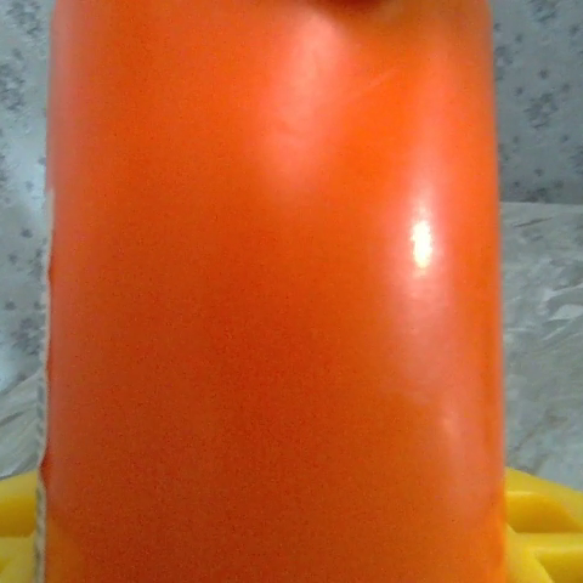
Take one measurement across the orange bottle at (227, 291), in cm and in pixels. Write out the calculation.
Real span ≈ 5.0 cm
Endpoints: (50, 291), (498, 291)
Span in the image = 498 − 50 = 448 px
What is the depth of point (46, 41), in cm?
54.7
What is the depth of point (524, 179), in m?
0.680
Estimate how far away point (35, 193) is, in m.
0.560
